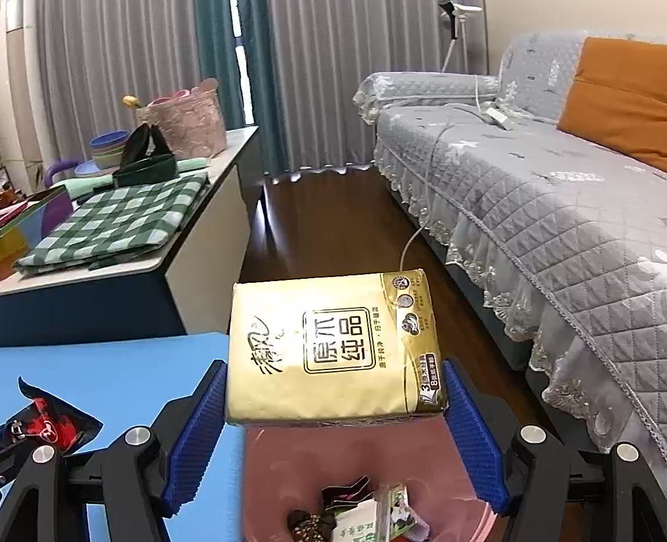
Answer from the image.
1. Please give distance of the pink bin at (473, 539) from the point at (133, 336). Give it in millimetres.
439
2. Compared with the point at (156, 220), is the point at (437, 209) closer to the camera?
no
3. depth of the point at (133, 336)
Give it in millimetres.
400
